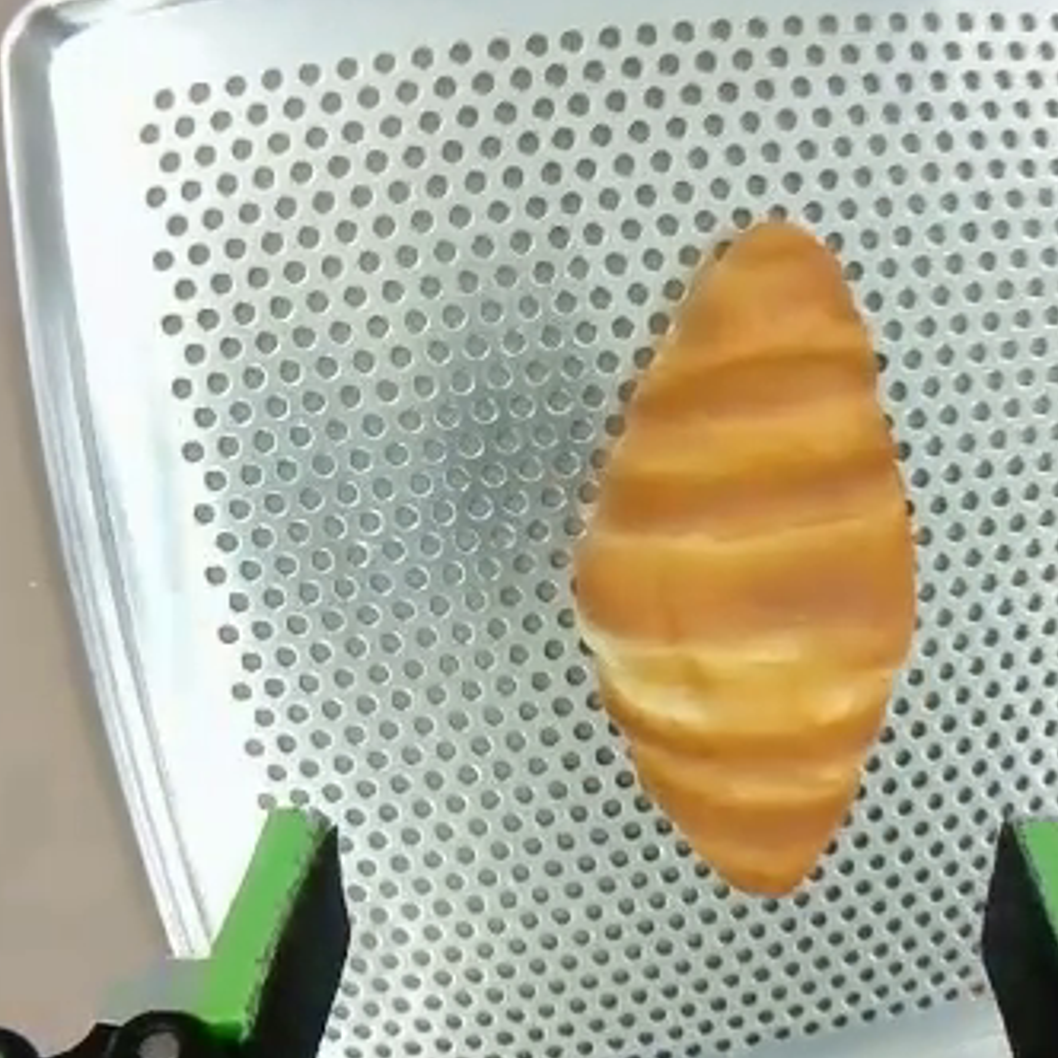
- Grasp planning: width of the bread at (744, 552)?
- approx. 7 cm
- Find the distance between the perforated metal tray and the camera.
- approx. 24 cm
